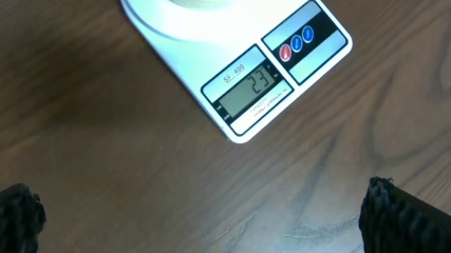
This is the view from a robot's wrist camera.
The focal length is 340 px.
To be level with the display at (248, 90), the gripper must still advance 20.0 cm.
To be level with the white scale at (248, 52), the gripper must still advance 22.0 cm.
With respect to the gripper tips, the lateral displacement of the white scale is 4.1 cm to the right.
